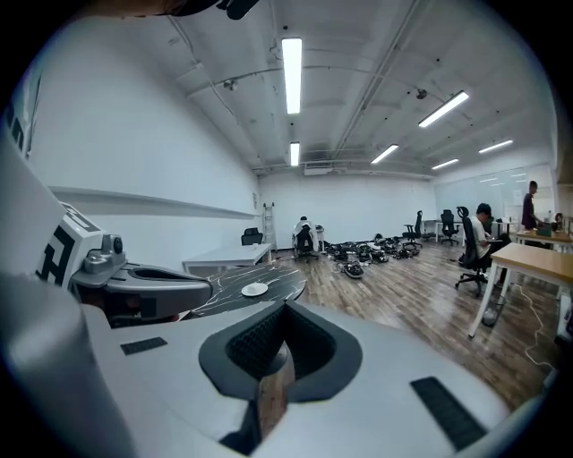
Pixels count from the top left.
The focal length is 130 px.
1. Which is farther away in this picture, the surface at column 374, row 279 or the surface at column 362, row 148? Answer in a sentence.
My answer is the surface at column 362, row 148.
2. Tell me the distance from the viewpoint to the surface at column 340, row 256. Answer in a sentence.
I'd say 3.44 metres.
3. At what distance from the camera does the surface at column 253, row 223 appear? Tell me briefly.
Roughly 4.22 metres from the viewpoint.
4. Which of these two is further from the camera: the surface at column 240, row 140, the surface at column 319, row 148? Answer in a sentence.
The surface at column 319, row 148 lies farther out.
5. Estimate the distance between the camera and the surface at column 220, row 125. Tell me briefly.
Roughly 2.05 metres from the viewpoint.
6. distance from the surface at column 374, row 279 to the surface at column 319, row 148? Answer in a sentence.
I'd say 3.81 metres.
7. How far is the surface at column 220, row 125 located from the surface at column 253, row 223? Tell me briefly.
2.80 metres or so.
